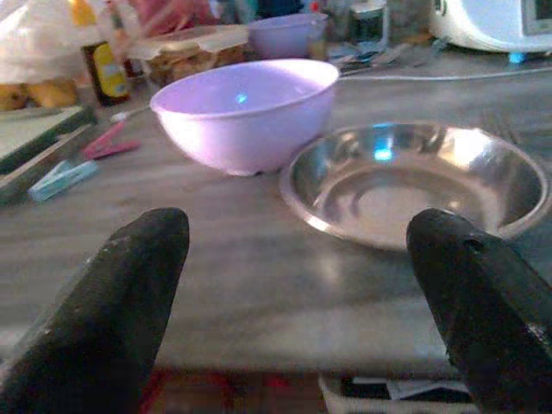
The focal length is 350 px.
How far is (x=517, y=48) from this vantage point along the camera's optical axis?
42.5cm

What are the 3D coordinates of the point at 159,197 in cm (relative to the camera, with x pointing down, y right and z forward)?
(-0.7, -9.4, 27.0)

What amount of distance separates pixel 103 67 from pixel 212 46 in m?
0.16

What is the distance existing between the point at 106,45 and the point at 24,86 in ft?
0.40

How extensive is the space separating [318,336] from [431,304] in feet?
0.27

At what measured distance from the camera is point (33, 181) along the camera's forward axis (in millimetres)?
314

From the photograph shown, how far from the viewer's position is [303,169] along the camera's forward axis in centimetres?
23.7

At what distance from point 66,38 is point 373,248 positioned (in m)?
0.49

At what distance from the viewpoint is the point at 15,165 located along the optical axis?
1.094 ft

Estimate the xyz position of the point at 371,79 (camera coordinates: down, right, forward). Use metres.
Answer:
(-0.158, 0.114, 0.433)

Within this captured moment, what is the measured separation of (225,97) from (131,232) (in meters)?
0.27

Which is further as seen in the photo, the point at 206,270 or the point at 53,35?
the point at 53,35

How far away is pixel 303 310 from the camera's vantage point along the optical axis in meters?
0.17

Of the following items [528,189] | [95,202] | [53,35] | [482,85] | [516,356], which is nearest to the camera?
[516,356]

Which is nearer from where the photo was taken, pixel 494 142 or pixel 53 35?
pixel 494 142

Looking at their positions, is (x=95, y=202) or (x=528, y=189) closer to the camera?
(x=528, y=189)

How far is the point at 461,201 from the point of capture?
0.21 meters

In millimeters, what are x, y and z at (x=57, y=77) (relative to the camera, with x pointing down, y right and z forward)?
(-175, -301, 467)

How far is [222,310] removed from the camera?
17.5 centimetres

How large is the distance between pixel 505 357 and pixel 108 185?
307mm

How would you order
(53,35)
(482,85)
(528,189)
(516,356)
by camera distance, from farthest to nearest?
(53,35)
(482,85)
(528,189)
(516,356)

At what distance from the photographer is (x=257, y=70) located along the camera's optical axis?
0.32 meters

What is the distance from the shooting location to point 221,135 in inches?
9.09
